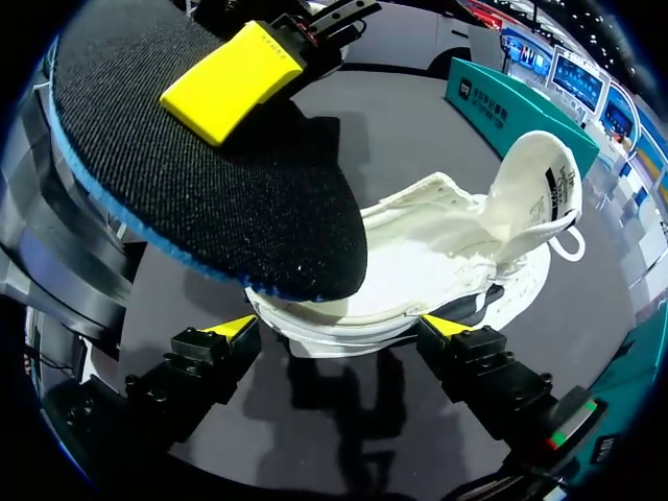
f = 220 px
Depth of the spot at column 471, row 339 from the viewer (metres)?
0.068
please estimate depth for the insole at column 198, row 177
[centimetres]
3.9
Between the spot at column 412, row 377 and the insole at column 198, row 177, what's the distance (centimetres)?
19.8
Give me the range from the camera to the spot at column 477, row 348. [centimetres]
6.2
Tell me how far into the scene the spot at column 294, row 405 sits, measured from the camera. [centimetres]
14.5
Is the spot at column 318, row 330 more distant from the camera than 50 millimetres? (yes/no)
Yes.
